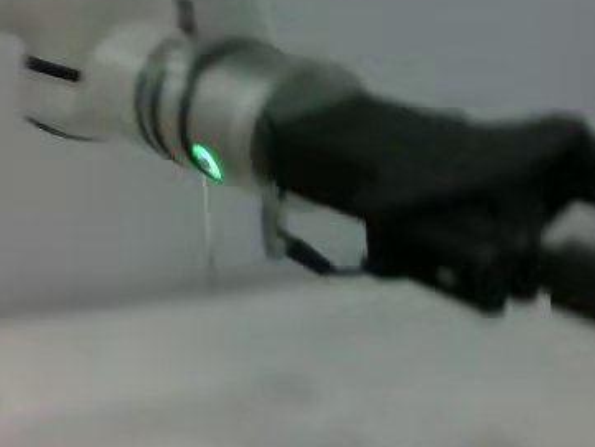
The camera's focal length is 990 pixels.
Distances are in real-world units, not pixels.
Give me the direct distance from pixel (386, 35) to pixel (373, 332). 0.221 m.
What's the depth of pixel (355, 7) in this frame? 0.727 m.
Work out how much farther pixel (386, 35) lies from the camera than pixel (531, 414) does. 0.122 m.
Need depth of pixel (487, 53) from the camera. 0.765 m.
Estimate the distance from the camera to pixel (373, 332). 0.741 m.
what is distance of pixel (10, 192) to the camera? 0.703 m.
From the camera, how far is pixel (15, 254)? 0.716 m.
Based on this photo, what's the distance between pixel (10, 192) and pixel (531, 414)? 0.380 m.
